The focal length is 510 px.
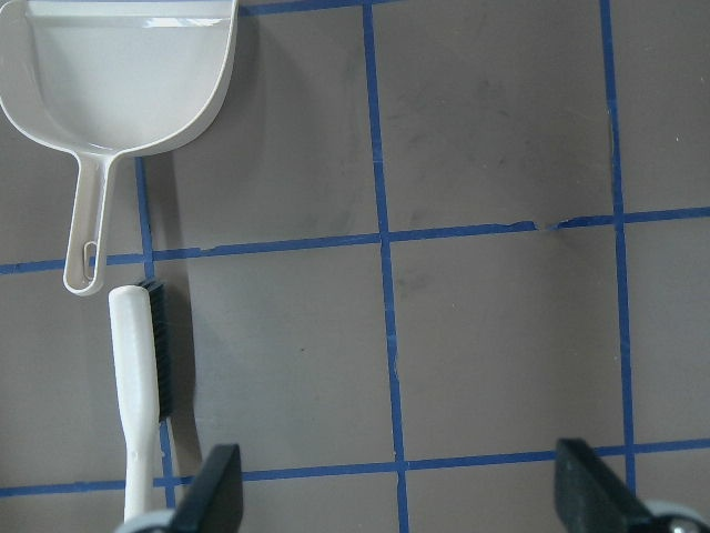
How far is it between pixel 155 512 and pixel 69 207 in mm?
327

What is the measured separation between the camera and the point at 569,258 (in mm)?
517

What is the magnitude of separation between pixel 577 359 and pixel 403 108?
0.309 m

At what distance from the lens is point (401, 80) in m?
0.510

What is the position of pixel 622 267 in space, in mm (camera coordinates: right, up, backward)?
(263, -4, -516)

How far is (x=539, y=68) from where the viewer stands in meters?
0.507

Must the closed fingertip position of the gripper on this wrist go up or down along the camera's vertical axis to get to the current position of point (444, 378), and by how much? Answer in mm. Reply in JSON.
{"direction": "down", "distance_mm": 58}

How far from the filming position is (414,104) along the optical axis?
0.511 metres

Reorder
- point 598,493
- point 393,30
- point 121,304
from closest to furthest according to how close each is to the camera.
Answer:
point 598,493 < point 121,304 < point 393,30

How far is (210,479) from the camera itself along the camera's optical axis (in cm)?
12.3

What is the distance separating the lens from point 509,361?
52.4cm

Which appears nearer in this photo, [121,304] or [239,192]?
[121,304]

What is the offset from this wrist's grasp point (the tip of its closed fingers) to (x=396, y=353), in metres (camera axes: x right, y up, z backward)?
(0.025, -0.033, -0.366)

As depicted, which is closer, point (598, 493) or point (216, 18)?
point (598, 493)

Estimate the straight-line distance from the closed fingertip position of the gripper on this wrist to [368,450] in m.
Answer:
0.396

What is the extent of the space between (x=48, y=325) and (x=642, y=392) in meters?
0.618

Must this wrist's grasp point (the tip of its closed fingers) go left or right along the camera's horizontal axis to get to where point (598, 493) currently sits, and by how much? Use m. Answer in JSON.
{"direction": "right", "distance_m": 0.044}

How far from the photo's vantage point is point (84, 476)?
541mm

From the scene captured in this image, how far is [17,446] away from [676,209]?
0.726m

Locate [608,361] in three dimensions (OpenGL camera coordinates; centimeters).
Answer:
(25.2, -10.0, -52.2)

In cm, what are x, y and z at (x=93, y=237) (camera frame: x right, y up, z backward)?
(-24.8, 2.4, -47.4)

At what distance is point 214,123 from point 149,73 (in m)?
0.082

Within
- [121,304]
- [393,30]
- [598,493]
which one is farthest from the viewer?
[393,30]

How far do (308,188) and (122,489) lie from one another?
0.374 metres

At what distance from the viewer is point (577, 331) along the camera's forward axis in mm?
521

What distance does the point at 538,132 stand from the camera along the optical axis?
1.674 feet

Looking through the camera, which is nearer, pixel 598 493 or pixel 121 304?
pixel 598 493
